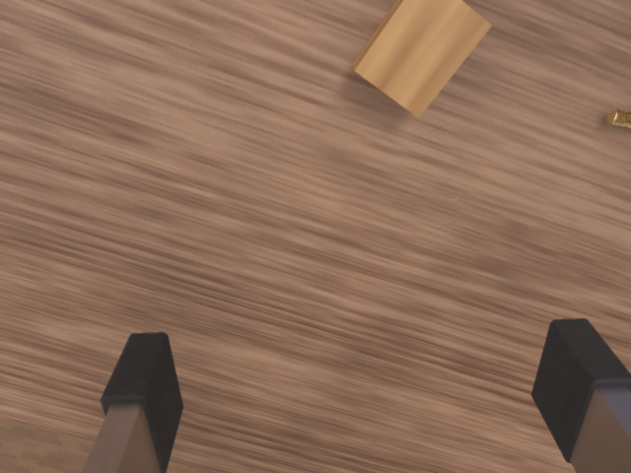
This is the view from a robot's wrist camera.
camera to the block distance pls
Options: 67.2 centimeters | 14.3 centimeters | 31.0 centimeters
14.3 centimeters
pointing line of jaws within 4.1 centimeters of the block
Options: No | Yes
No
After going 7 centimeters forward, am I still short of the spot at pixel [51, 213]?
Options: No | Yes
Yes
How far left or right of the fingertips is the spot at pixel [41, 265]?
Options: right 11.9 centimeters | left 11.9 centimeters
left 11.9 centimeters
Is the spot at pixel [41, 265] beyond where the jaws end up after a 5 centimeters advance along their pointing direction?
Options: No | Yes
Yes
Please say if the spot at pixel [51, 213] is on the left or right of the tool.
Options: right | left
left
